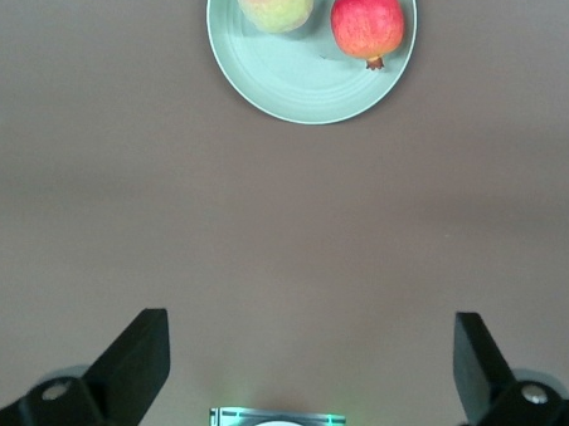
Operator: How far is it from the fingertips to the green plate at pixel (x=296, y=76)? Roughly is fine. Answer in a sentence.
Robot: From the fingertips, the distance to the green plate at pixel (x=296, y=76) comes to 42 cm.
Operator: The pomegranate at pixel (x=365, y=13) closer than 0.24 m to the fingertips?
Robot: No.
